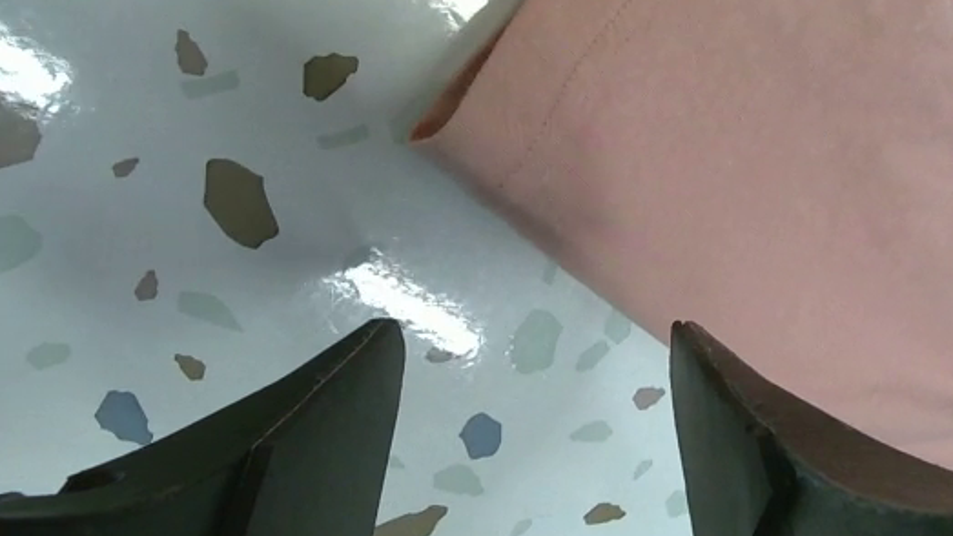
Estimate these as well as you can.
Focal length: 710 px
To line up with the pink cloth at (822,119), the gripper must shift right.
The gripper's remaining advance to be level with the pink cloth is 7.7 cm.
